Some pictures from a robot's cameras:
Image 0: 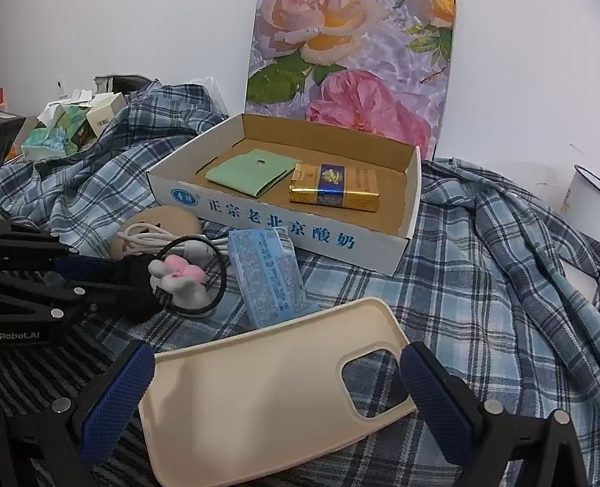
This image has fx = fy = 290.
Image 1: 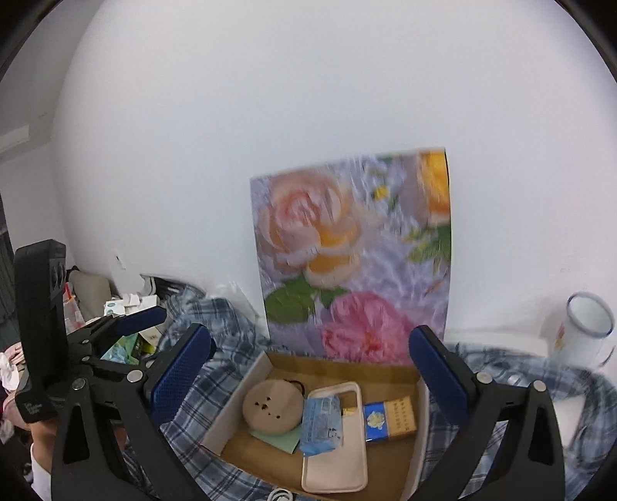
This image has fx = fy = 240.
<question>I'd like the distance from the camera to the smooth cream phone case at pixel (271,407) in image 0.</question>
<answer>12.4 centimetres</answer>
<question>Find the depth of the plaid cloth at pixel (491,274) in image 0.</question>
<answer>20.8 centimetres</answer>
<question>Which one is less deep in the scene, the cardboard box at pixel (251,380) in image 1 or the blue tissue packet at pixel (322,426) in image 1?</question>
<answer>The blue tissue packet</answer>
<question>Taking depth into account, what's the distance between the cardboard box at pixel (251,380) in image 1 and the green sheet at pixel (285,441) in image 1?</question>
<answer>10.7 centimetres</answer>
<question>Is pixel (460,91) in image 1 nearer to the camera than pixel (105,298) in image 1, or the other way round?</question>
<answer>Pixel (460,91) in image 1</answer>
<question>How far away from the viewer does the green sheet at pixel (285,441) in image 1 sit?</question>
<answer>22.5 centimetres</answer>
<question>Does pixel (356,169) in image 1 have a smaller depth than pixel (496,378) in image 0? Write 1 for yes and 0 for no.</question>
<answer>0</answer>
